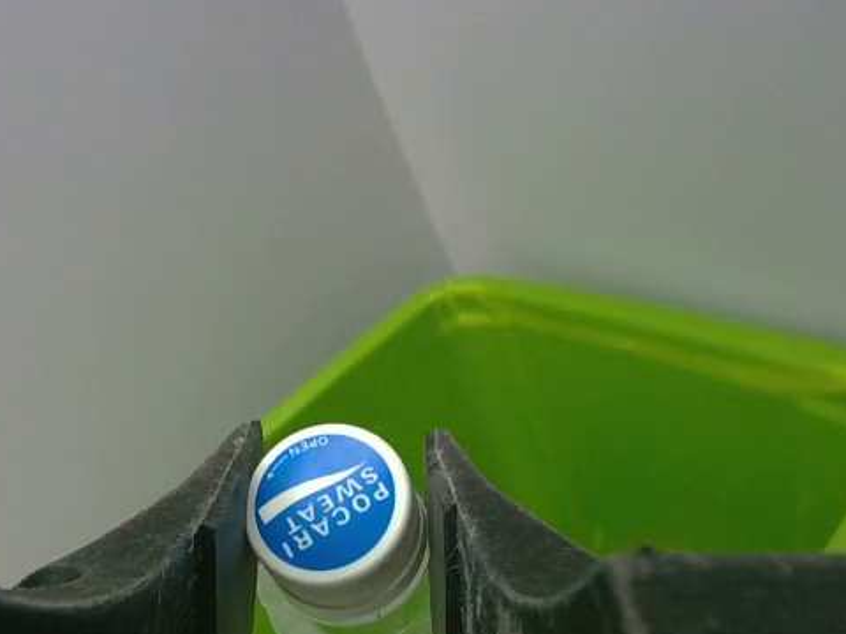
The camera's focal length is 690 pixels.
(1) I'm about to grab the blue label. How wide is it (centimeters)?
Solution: 2.3
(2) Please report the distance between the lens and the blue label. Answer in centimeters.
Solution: 11.6
